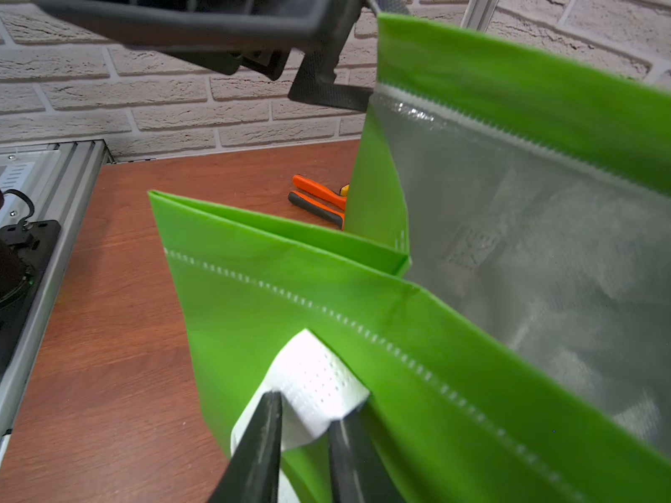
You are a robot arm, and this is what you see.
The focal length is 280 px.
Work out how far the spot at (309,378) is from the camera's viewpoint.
8.3 centimetres

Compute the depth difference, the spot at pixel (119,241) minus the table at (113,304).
5.2 centimetres

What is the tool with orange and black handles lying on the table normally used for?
Gripping or cutting things

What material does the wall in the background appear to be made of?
Brick

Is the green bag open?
Yes, the green bag is open.

